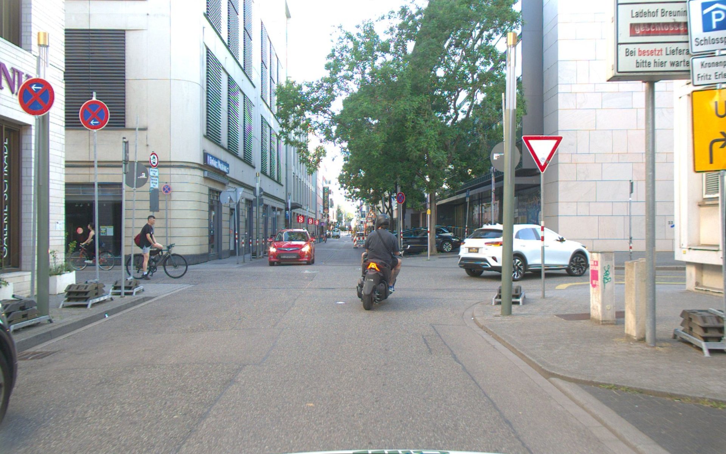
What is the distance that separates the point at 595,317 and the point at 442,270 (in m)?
11.4

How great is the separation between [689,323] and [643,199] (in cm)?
2505

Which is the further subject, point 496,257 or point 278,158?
point 278,158

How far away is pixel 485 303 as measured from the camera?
464 inches

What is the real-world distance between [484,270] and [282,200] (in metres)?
45.0

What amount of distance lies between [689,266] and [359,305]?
7.01m

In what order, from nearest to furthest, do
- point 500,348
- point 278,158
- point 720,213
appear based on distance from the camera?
point 500,348
point 720,213
point 278,158

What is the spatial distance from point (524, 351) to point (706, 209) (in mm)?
7109

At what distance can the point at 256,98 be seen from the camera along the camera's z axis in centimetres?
4328

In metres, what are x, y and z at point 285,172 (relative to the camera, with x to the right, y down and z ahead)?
(-8.45, -4.94, 61.98)

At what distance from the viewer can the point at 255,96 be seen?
43.3m

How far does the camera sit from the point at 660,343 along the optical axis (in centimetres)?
734

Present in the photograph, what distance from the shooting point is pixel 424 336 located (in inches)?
339

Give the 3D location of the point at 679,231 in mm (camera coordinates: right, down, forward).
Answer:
(6604, 161, 12999)

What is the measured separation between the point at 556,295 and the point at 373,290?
4.27 meters

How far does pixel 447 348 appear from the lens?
7.72 meters

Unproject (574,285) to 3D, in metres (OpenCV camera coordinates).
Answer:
(5.31, 1.53, 15.78)

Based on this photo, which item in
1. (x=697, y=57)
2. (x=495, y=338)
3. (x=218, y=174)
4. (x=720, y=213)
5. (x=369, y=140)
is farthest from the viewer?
(x=218, y=174)

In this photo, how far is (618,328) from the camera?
8.73 metres

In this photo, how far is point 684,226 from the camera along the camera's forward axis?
12.7 metres

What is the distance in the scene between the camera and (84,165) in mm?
26565

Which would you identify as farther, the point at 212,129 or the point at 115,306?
the point at 212,129

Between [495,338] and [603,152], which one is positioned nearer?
[495,338]
